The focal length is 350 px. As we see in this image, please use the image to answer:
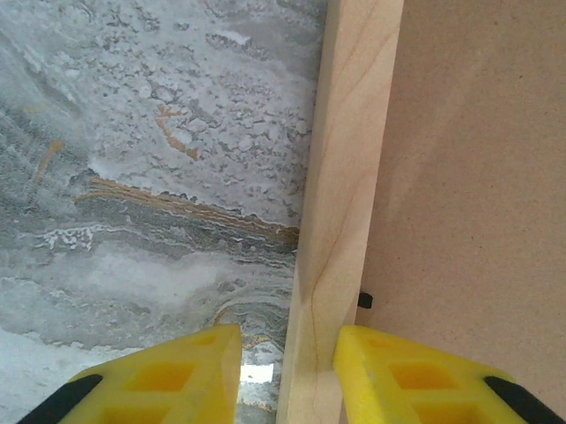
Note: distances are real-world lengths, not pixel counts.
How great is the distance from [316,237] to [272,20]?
0.06 meters

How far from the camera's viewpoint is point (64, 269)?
0.09 m

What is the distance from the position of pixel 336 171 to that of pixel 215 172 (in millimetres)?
33

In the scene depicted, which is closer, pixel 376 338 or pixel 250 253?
pixel 376 338

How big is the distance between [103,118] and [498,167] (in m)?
0.11

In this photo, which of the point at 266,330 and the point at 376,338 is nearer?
the point at 376,338

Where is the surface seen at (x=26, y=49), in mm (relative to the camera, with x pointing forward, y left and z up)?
(84, 63, 40)

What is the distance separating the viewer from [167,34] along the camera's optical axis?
0.09 metres

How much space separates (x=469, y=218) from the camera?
0.352 ft

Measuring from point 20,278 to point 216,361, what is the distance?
0.06m

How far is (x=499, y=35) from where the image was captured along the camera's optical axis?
10.0 cm

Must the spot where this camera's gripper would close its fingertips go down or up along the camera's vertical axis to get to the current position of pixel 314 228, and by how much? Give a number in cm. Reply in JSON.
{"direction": "up", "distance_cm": 3.1}

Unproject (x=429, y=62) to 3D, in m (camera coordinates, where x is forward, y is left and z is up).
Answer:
(0.098, -0.040, 0.043)

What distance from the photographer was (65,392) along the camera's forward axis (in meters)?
0.06

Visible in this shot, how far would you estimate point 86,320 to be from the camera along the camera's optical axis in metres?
0.10

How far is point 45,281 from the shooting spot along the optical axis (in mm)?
93

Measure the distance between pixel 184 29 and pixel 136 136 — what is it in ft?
0.10

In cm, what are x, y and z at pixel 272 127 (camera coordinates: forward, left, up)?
(9.5, 0.4, 2.3)

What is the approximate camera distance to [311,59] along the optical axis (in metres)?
0.09

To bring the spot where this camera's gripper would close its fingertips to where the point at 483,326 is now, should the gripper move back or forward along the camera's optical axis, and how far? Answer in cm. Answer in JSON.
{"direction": "forward", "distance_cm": 2.2}

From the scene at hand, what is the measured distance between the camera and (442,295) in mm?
110

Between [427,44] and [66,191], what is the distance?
106 millimetres

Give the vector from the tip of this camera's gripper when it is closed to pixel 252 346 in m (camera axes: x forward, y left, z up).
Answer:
(0.012, 0.012, -0.006)

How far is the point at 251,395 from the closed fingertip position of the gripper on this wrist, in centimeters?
2.9
